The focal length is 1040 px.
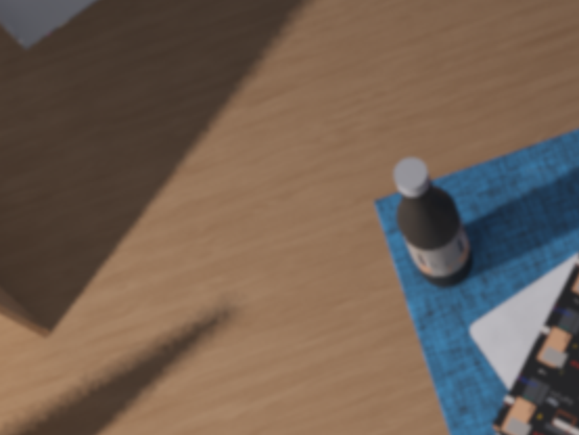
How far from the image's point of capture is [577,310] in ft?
3.277

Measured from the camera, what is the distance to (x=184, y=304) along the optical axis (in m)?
2.081

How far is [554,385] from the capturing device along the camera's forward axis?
97.7cm

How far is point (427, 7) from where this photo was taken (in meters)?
2.188

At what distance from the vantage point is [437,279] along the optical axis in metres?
1.089

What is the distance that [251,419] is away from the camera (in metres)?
1.954

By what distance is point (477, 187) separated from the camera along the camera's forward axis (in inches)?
45.22
